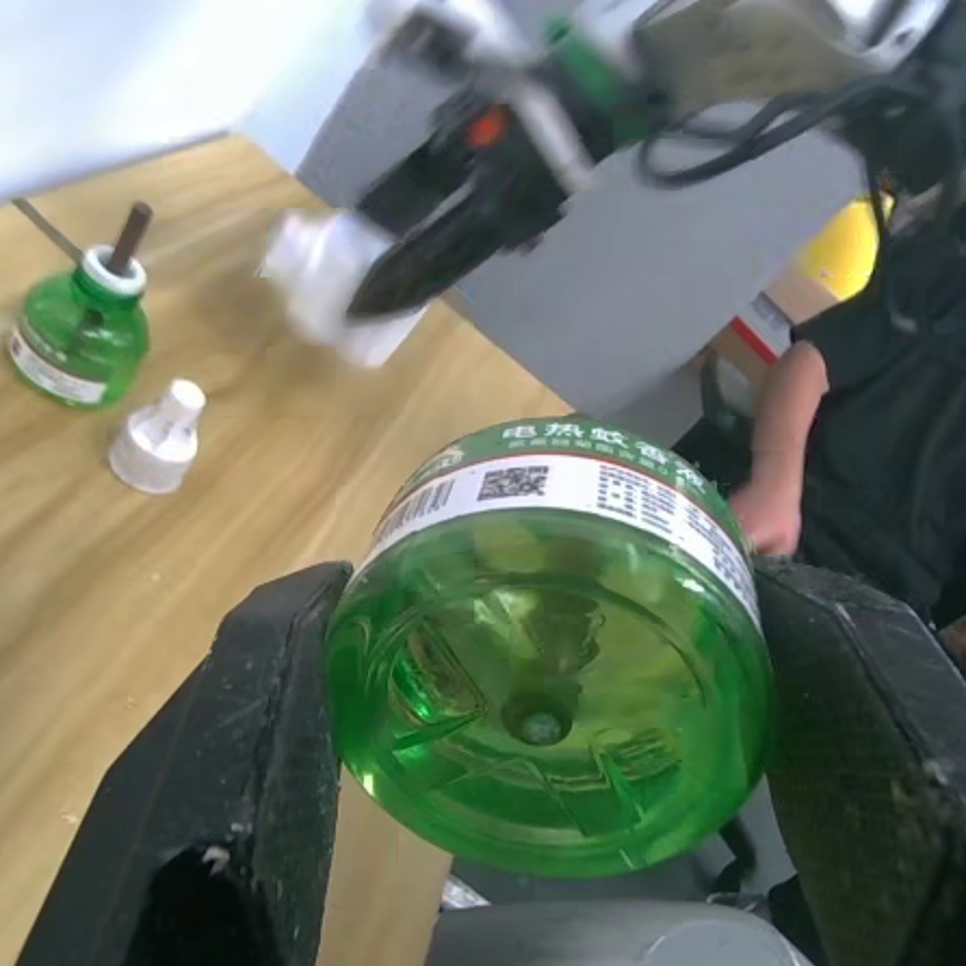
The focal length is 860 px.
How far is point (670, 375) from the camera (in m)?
0.922
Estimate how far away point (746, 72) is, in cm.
29.7
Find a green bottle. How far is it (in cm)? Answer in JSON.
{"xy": [549, 672], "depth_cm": 8.4}
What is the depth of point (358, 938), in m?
0.246
